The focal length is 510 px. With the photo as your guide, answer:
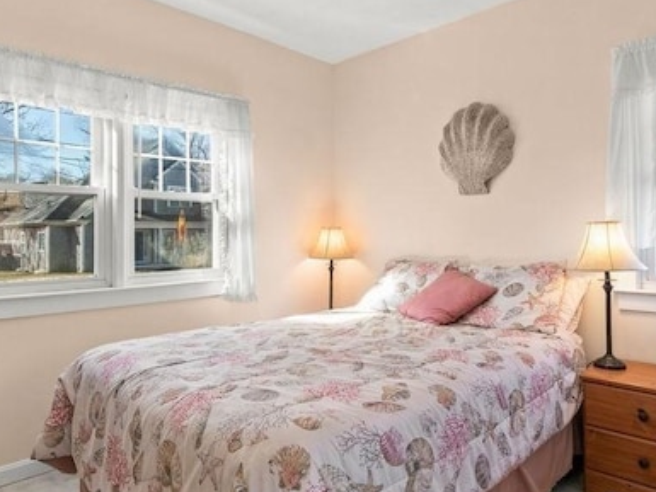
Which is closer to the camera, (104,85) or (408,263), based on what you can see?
(104,85)

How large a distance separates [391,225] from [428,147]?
0.65 m

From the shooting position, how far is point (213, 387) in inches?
67.2

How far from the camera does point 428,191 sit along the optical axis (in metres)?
3.51

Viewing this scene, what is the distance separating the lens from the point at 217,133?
3.41m

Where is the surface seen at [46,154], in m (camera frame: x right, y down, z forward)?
(-1.52, -0.51, 2.91)

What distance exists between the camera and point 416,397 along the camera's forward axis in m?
1.67

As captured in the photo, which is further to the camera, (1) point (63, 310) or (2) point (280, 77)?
(2) point (280, 77)

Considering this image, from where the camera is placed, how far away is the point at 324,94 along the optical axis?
13.6 ft

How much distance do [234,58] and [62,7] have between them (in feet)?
3.48

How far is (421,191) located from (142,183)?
1.83 metres

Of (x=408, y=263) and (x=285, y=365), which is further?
(x=408, y=263)

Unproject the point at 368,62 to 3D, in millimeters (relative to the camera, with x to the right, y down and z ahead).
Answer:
(326, -1437, 3903)

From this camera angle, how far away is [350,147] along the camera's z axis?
4.07 metres

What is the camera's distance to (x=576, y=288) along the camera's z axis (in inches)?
105

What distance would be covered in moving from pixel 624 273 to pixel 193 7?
2.98 m

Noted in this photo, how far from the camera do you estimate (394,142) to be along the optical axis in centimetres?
373

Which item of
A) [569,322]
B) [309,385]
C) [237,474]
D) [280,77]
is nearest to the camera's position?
[237,474]

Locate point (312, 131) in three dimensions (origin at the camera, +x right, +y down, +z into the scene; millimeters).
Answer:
(-111, -913, 4049)

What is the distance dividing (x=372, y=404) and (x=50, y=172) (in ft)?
7.56

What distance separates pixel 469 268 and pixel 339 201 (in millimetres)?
1398

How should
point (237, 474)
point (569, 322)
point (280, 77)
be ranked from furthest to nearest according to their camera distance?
1. point (280, 77)
2. point (569, 322)
3. point (237, 474)

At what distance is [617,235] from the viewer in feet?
7.66
